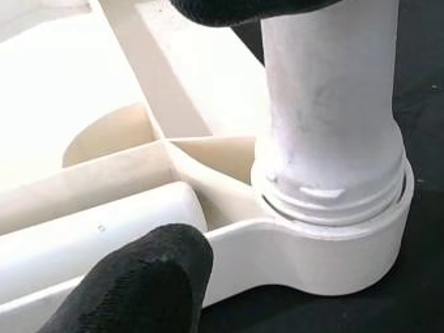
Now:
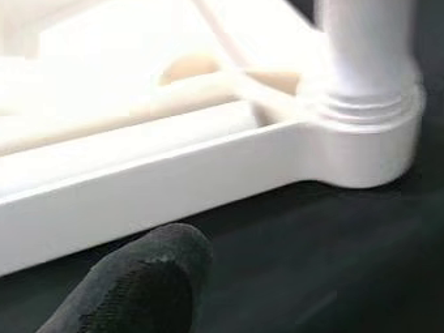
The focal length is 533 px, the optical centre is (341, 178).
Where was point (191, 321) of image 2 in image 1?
on the gripper
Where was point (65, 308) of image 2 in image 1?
on the gripper
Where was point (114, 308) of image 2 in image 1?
on the gripper
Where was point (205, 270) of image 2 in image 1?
on the gripper
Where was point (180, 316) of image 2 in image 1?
on the gripper
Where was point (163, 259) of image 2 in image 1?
on the gripper
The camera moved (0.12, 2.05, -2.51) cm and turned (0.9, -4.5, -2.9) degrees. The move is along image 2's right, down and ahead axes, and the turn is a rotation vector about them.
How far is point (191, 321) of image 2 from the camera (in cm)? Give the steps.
Match in image 1: it moves with the camera, so can't triangulate
Depth ≈ 8.1 cm
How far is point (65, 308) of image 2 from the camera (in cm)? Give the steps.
Match in image 1: it moves with the camera, so can't triangulate
Depth ≈ 6.4 cm
